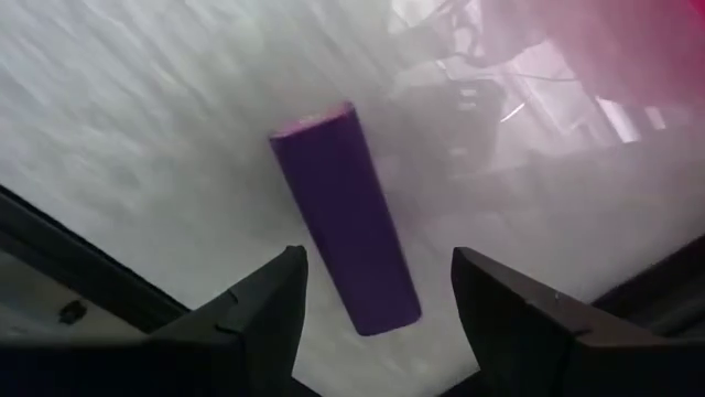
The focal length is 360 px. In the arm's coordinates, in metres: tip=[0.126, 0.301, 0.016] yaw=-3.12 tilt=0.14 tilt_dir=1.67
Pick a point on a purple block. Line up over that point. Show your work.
Purple block: pixel (347, 221)
Spot straight below the gripper: (383, 251)
Error right in the picture ≈ -0.012 m
Error up in the picture ≈ 0.011 m
Picture right, in the arm's axes = (cos(yaw), sin(yaw)) = (cos(-3.12), sin(-3.12)) = (-1.000, -0.022)
Picture up, in the arm's axes = (-sin(yaw), cos(yaw)) = (0.022, -1.000)
Move = error right · picture right + error up · picture up = -0.012 · (-1.000, -0.022) + 0.011 · (0.022, -1.000) = (0.012, -0.011) m
New position = tip + move = (0.126, 0.301) + (0.012, -0.011) = (0.138, 0.290) m
Length of the move = √(0.012² + (-0.011)²) = 0.016 m
Lined up to begin with (within 0.02 m)? 0.016 < 0.02, so yes
